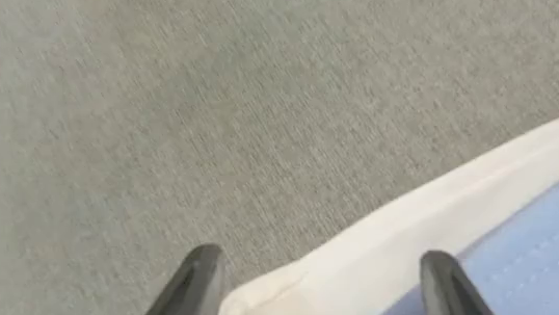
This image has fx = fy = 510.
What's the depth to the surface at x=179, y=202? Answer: 7.5 in
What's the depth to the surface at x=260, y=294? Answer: 6.4 in
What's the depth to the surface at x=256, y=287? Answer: 6.4 in
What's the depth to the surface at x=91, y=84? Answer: 9.1 in
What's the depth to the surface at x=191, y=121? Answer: 8.1 in
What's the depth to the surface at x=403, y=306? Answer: 5.8 in
